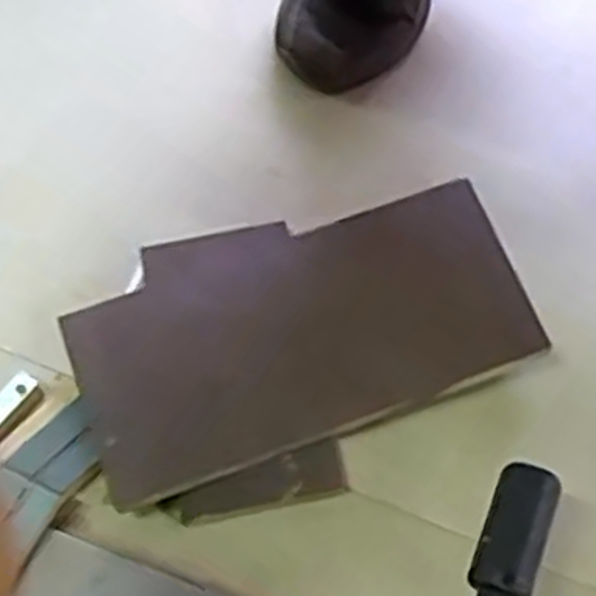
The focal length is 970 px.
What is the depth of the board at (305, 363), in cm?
64.8
